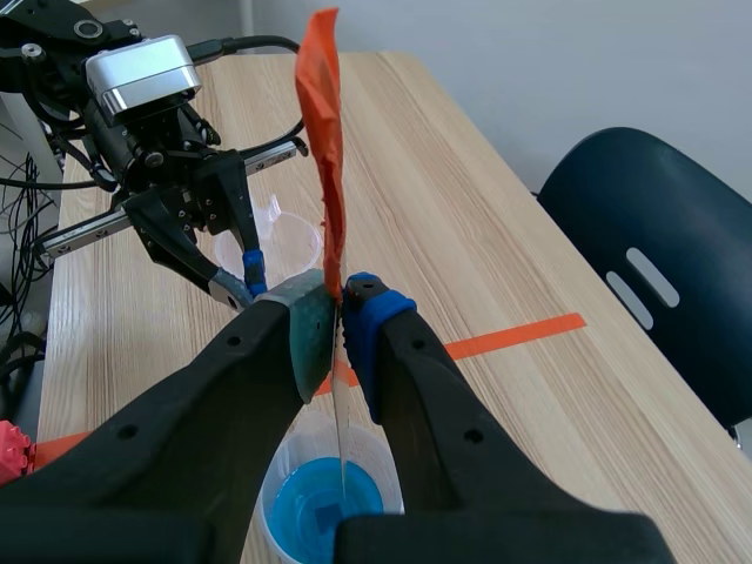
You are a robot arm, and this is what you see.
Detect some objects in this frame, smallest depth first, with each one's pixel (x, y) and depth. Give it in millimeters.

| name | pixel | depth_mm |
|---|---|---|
| clear plastic cup | [299, 525] | 334 |
| red plastic object | [17, 449] | 338 |
| orange tape | [566, 322] | 516 |
| dark blue chair | [667, 236] | 648 |

